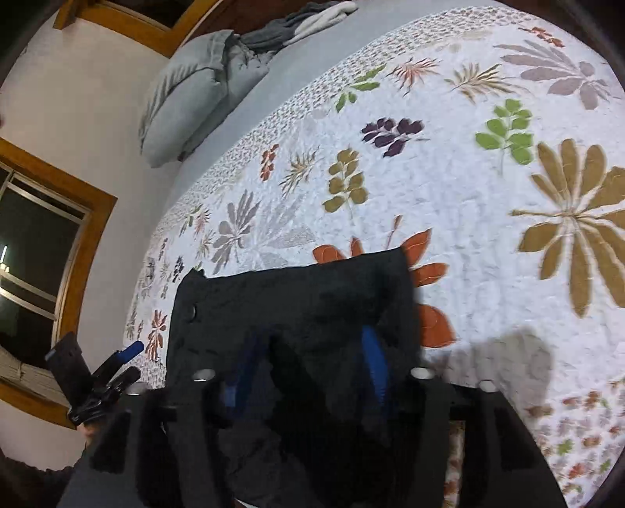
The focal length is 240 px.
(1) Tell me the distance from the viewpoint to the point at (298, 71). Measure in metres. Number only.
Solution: 0.559
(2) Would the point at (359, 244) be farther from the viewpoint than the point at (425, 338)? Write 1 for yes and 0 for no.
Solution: 1
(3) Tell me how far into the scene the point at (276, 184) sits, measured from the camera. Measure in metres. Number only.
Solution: 0.379
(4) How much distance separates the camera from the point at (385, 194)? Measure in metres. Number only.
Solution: 0.206
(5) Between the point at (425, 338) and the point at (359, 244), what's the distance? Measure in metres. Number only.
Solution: 0.101
